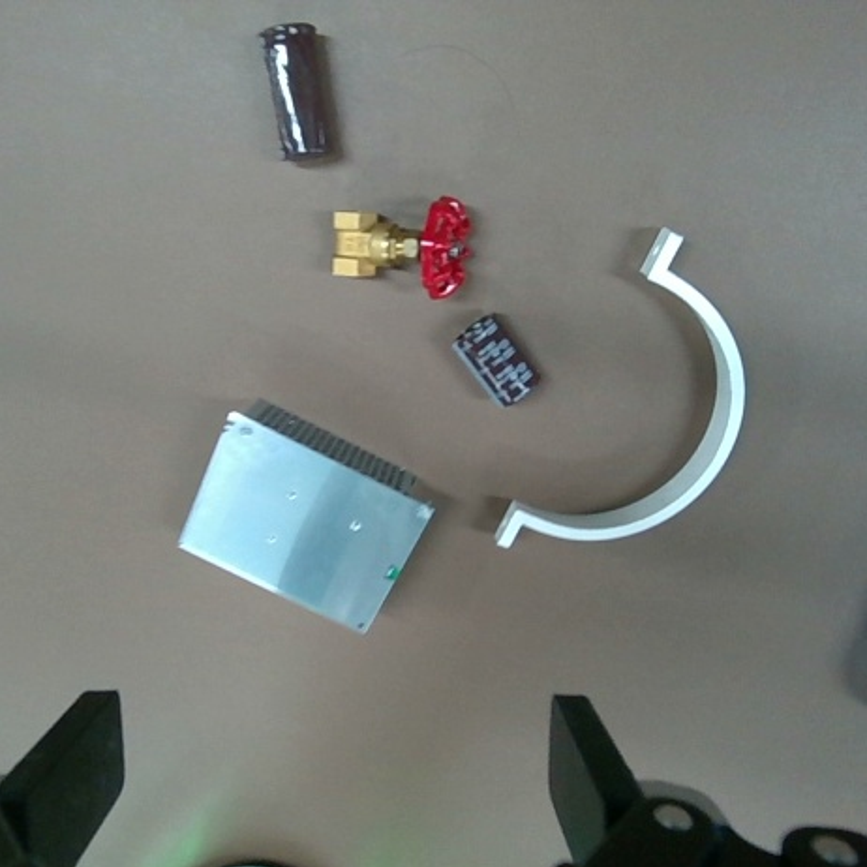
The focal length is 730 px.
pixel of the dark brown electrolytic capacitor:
(x=301, y=91)
